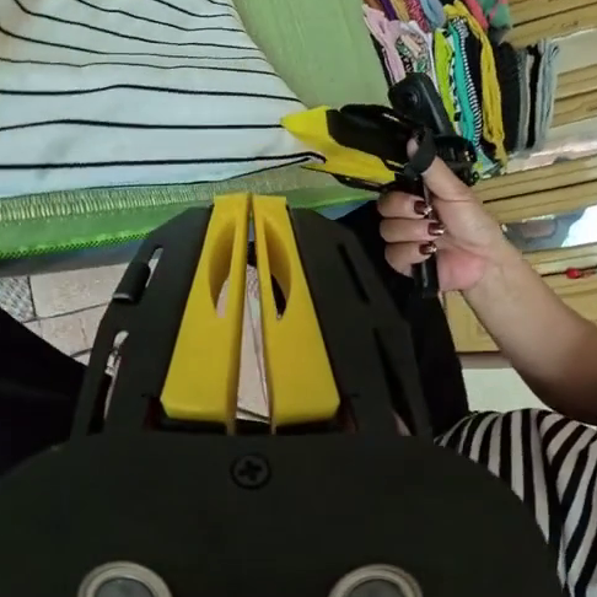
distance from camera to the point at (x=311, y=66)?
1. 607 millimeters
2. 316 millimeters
1
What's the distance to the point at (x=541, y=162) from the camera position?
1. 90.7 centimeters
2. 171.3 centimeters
2
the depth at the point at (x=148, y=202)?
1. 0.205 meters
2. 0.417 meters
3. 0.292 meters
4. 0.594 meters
3
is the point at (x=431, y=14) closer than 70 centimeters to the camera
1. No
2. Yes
1
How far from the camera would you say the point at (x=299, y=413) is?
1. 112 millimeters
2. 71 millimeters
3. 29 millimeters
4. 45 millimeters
2
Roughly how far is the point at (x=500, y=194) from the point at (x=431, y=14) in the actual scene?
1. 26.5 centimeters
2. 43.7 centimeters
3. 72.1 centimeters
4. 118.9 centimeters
4
